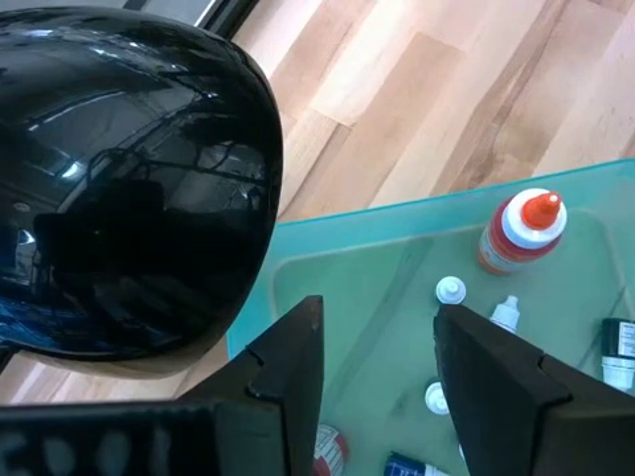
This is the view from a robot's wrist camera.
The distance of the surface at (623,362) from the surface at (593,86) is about 19.3 centimetres.
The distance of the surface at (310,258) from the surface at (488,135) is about 15.9 centimetres.
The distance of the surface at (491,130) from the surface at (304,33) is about 17.5 centimetres.
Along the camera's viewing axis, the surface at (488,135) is 30.7 centimetres out.
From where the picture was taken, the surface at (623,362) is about 23.9 centimetres away.
